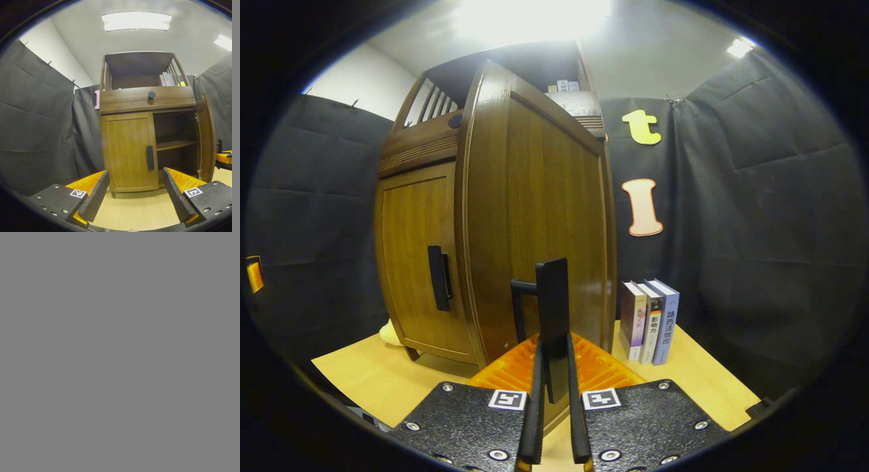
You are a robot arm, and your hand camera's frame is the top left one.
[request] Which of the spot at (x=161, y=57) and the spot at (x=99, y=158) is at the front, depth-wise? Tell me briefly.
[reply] The spot at (x=161, y=57) sits closer.
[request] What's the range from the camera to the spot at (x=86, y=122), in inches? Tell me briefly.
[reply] It's roughly 49.8 inches from the lens.
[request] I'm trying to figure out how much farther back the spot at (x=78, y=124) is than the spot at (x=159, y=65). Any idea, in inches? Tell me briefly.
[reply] The spot at (x=78, y=124) is farther by 17.3 inches.
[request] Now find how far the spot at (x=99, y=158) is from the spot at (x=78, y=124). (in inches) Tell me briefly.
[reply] approx 21.4 inches
